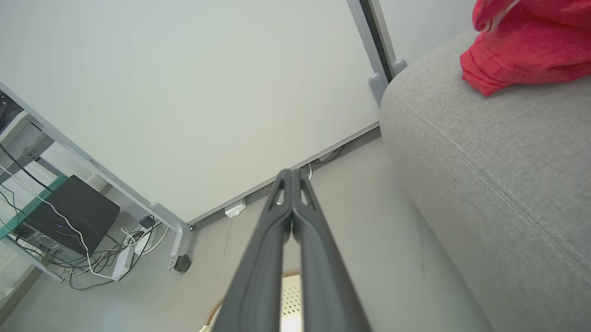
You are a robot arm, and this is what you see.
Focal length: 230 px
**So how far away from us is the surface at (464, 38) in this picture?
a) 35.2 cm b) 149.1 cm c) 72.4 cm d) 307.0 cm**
a

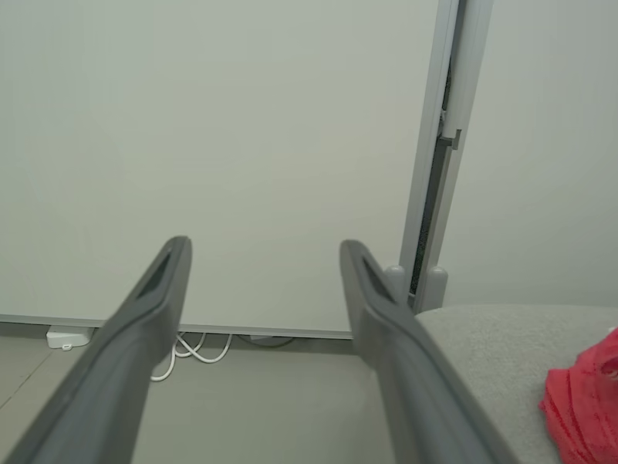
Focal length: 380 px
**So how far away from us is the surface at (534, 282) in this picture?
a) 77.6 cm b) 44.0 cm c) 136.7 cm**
a

